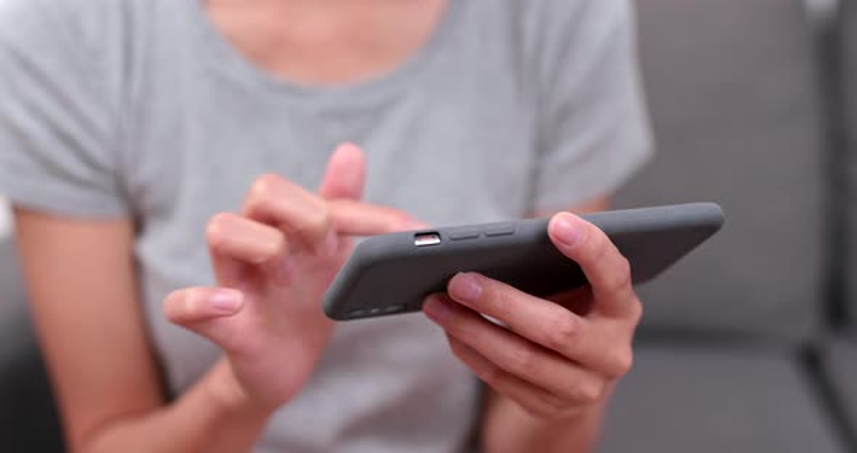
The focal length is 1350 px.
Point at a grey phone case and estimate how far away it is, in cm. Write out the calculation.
Pixel: (507, 256)
Edges: (327, 291), (722, 221)
Apparent size = √((722 - 327)² + (291 - 221)²) = 401 px
True size ≈ 14.0 cm
Depth = focal length · true size / apparent size = 1350 · 14.0 / 401 = 47.1 cm
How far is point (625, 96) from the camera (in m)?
0.667
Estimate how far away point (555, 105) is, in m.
0.655
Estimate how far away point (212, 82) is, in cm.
62.7
